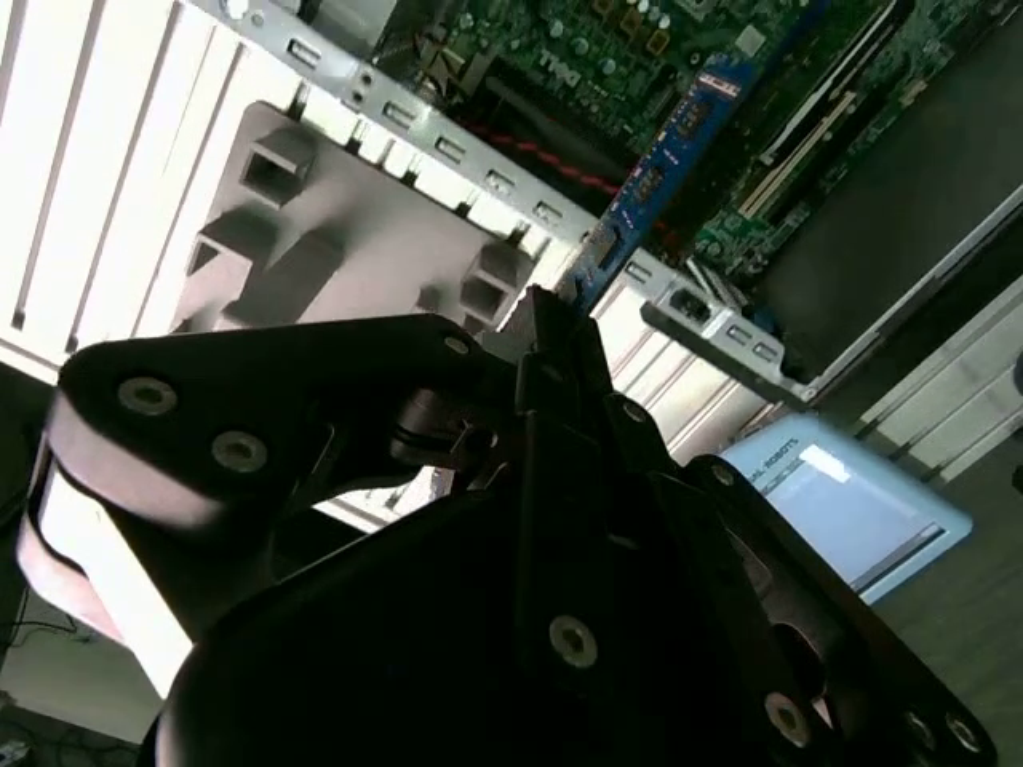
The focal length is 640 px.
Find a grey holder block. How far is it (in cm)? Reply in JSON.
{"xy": [354, 238], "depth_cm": 42.4}
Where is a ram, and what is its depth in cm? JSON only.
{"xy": [680, 127], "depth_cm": 14.9}
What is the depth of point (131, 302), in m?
0.46
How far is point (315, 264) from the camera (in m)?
0.40
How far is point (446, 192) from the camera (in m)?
0.41
